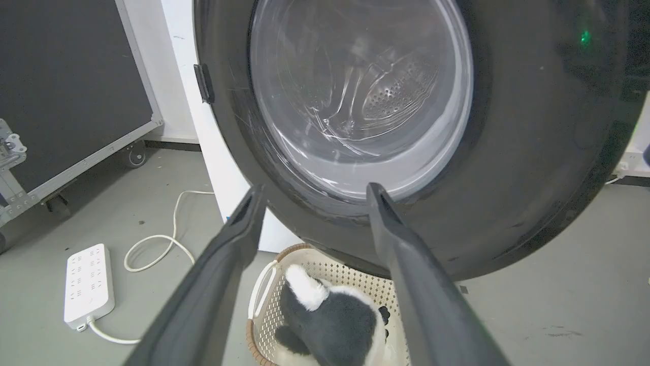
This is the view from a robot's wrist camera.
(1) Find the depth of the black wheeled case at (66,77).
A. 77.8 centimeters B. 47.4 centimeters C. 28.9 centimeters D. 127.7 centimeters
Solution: A. 77.8 centimeters
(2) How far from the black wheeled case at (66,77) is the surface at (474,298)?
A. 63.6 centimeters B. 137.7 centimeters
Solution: B. 137.7 centimeters
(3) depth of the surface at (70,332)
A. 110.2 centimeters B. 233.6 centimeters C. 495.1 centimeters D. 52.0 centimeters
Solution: D. 52.0 centimeters
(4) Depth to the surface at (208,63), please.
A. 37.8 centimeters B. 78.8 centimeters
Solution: A. 37.8 centimeters
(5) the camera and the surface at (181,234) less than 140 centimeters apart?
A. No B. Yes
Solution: B. Yes
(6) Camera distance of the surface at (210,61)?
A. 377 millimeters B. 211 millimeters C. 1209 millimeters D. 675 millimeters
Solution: A. 377 millimeters
